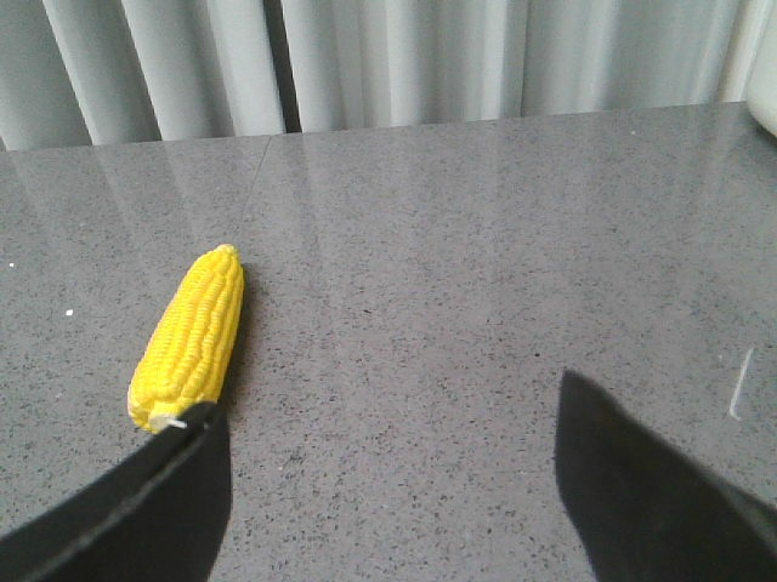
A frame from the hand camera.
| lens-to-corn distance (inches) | 13 |
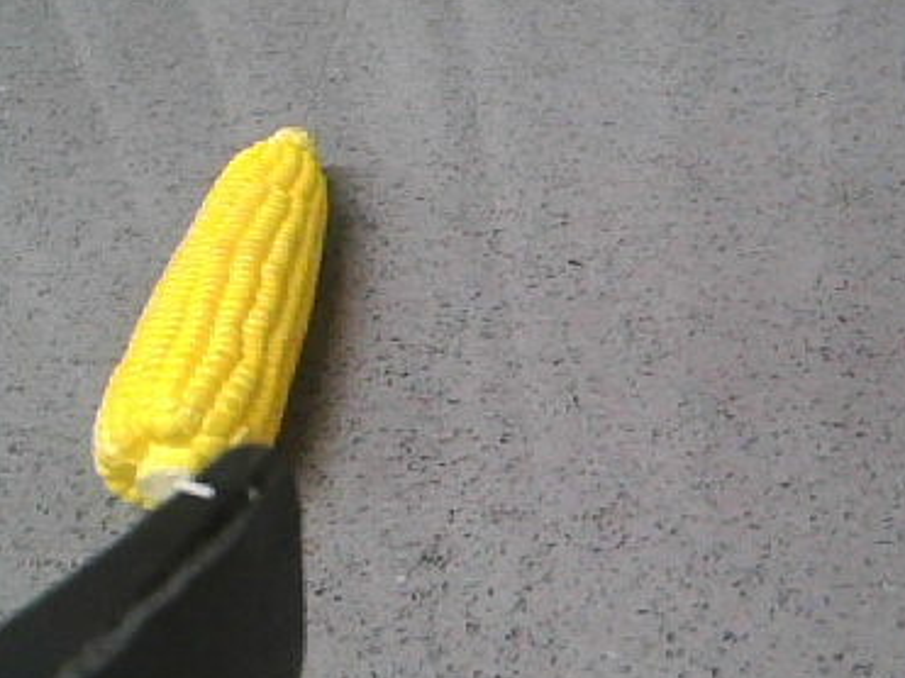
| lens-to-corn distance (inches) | 13 |
